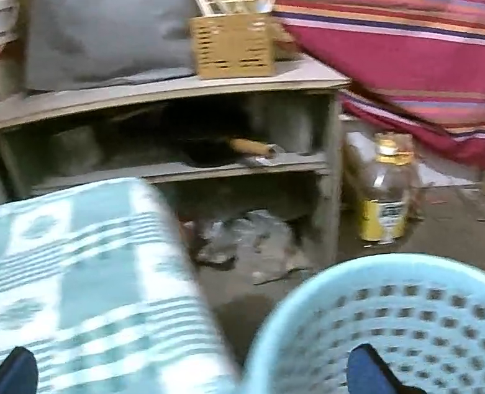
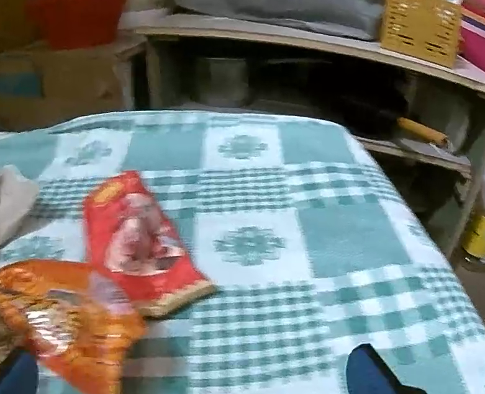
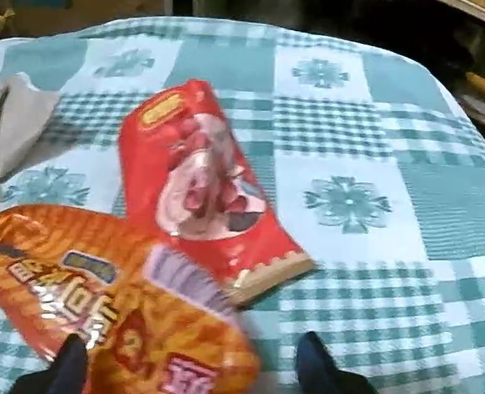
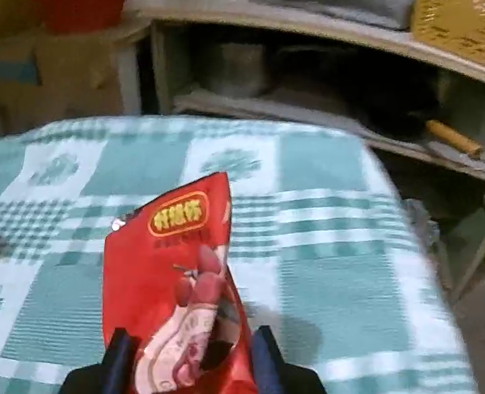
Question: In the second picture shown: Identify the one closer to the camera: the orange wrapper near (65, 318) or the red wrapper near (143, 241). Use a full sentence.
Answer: Comparing the orange wrapper near (65, 318) and the red wrapper near (143, 241), the smaller distance from the camera belongs to the orange wrapper.

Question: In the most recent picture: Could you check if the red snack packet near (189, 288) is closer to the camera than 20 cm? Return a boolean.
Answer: True

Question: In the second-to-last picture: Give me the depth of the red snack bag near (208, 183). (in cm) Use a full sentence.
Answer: Along the camera's viewing axis, the red snack bag near (208, 183) is 15.0 cm out.

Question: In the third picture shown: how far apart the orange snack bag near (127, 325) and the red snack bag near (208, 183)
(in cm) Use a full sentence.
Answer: As the crow flies, the orange snack bag near (127, 325) to the red snack bag near (208, 183) is 6.3 cm.

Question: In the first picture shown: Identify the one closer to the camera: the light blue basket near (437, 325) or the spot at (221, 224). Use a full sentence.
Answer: In the comparison between the light blue basket near (437, 325) and the spot at (221, 224), the closer to the camera is the light blue basket near (437, 325).

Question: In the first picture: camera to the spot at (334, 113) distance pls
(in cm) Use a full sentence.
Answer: In camera coordinates, the spot at (334, 113) has a depth of 74.9 cm.

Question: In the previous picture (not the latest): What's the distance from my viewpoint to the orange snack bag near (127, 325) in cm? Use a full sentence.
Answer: The image puts the orange snack bag near (127, 325) at a depth of 11.6 cm.

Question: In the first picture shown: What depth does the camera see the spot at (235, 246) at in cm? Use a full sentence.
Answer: The spot at (235, 246) is at a depth of 98.7 cm.

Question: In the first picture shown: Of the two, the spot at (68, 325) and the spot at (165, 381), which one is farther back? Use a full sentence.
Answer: Of the spot at (68, 325) and the spot at (165, 381), the camera is farther from the spot at (68, 325).

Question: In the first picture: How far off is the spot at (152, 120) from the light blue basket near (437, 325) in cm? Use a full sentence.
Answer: The distance from the light blue basket near (437, 325) to the spot at (152, 120) is 90.8 cm.

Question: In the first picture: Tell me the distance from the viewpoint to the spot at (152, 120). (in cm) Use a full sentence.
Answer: The spot at (152, 120) lies at roughly 103.4 cm from the camera.

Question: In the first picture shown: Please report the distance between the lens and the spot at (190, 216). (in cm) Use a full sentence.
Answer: The spot at (190, 216) is at a depth of 102.8 cm.

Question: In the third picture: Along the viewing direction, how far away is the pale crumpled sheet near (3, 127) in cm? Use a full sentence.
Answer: The distance between the lens and the pale crumpled sheet near (3, 127) is 19.0 cm.

